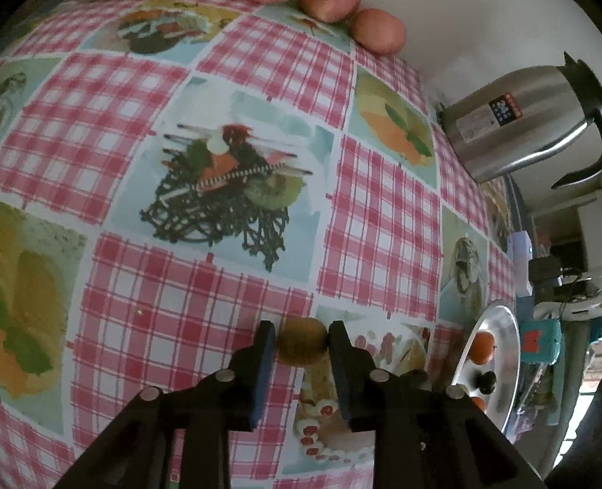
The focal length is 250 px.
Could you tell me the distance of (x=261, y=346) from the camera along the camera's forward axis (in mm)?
95

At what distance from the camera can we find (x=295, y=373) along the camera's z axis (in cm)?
12.7

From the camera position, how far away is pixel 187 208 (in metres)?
0.120

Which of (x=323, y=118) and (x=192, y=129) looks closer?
(x=192, y=129)

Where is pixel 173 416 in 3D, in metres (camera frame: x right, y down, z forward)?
(-0.040, 0.053, 0.058)

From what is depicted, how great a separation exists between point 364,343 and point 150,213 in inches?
5.83

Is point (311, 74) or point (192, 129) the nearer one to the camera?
point (192, 129)

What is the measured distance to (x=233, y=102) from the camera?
143 mm

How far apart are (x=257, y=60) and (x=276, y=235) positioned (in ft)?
0.475

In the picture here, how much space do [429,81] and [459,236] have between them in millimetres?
273

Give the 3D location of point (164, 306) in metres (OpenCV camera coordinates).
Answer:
(-0.065, 0.029, 0.105)

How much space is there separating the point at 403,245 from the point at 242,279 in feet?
0.409

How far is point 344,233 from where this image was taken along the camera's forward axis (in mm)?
160

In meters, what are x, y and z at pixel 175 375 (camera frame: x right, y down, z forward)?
(-0.061, 0.063, 0.099)

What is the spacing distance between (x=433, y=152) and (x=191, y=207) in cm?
24.9

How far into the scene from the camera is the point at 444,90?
32.2 cm

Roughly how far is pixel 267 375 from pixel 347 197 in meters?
0.121

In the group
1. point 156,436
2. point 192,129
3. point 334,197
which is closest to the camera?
point 156,436

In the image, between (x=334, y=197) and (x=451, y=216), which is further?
(x=451, y=216)

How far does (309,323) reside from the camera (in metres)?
0.116

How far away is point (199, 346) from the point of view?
4.26 inches

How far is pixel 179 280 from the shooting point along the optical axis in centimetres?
11.1

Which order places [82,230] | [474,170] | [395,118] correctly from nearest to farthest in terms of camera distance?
[82,230] → [395,118] → [474,170]
